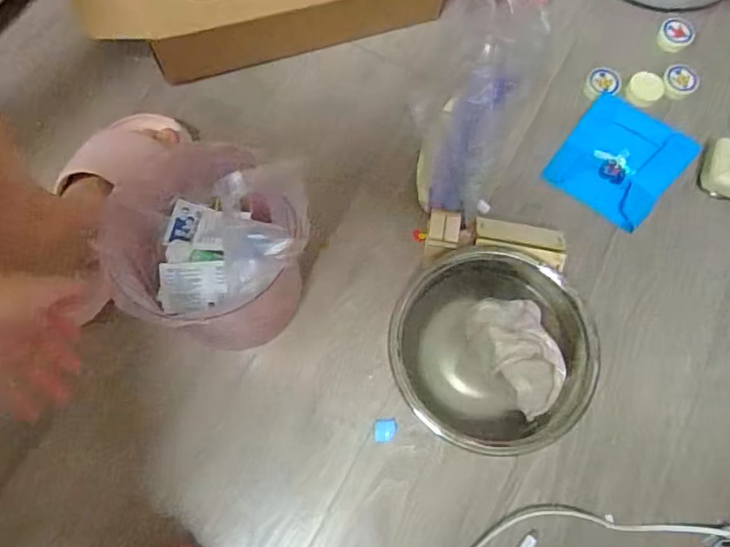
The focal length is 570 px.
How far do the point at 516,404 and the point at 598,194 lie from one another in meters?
0.287

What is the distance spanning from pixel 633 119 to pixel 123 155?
1.928 ft

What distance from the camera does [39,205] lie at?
0.550 meters

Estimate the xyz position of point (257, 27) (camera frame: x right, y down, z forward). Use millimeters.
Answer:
(-124, -285, 662)

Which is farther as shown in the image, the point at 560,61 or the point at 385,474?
the point at 560,61

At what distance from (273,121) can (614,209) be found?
42.2 cm

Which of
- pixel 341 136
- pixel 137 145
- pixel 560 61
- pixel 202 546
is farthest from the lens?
pixel 560 61

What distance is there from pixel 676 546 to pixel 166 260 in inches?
22.35

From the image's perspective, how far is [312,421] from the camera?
0.599 meters

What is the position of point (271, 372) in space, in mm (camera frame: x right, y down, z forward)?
(-100, 106, 610)

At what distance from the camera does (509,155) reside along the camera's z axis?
2.235 feet

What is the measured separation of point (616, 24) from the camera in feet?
2.722

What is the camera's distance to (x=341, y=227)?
65.9 centimetres

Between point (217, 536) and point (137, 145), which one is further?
point (137, 145)

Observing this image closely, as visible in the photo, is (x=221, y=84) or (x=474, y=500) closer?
(x=474, y=500)

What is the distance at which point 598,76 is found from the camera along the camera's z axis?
0.727 meters

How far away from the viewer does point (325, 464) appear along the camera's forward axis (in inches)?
23.06

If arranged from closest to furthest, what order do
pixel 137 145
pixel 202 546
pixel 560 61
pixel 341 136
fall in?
pixel 202 546 < pixel 137 145 < pixel 341 136 < pixel 560 61

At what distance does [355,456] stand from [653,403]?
1.089 ft

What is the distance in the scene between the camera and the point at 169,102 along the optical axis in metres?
0.696

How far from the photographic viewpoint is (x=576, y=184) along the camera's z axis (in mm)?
696

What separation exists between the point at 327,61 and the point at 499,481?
538 millimetres

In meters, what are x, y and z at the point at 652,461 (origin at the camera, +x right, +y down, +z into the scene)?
(0.303, 0.198, 0.603)
